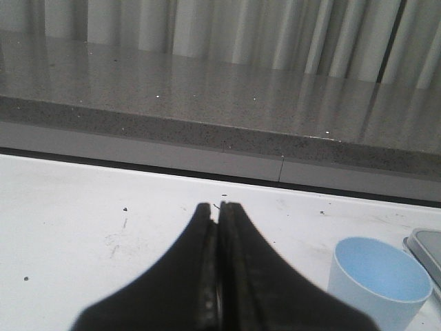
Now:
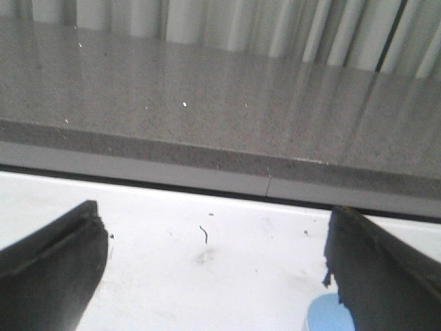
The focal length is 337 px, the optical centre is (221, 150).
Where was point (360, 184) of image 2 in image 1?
[374, 164]
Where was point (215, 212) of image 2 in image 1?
[228, 193]
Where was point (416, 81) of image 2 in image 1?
[418, 90]
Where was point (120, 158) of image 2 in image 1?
[133, 140]
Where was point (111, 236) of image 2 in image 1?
[125, 209]
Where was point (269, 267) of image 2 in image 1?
[286, 239]
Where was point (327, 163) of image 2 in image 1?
[340, 141]
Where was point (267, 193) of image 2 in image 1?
[279, 178]
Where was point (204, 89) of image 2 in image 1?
[213, 87]
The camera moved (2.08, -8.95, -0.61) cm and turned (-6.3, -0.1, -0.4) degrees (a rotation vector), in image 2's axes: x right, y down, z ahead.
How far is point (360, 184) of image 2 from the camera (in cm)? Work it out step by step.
Match in image 1: (374, 164)
Lens distortion: small
Corrected for the turn = (374, 164) rotated by (6.3, 0.1, 0.4) degrees = (375, 128)
Shift in y = 128 - 184 = -56 px
Pixels from centre = 128 - 150 = -22 px
Depth = (focal length * move down - pixels from centre * move ahead) / shift = (337 * (-8.95) - (-22) * (-0.61)) / (-56) = (-3016.15 - 13.42) / (-56) = -3029.57 / (-56) = 54.1 cm
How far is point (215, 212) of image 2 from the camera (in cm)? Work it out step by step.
Match in image 1: (228, 193)
Lens distortion: small
Corrected for the turn = (228, 193) rotated by (6.3, 0.1, 0.4) degrees = (228, 156)
Shift in y = 156 - 212 = -56 px
Pixels from centre = 156 - 150 = 6 px
Depth = (focal length * move down - pixels from centre * move ahead) / shift = (337 * (-8.95) - 6 * (-0.61)) / (-56) = (-3016.15 - (-3.66)) / (-56) = -3012.49 / (-56) = 53.8 cm
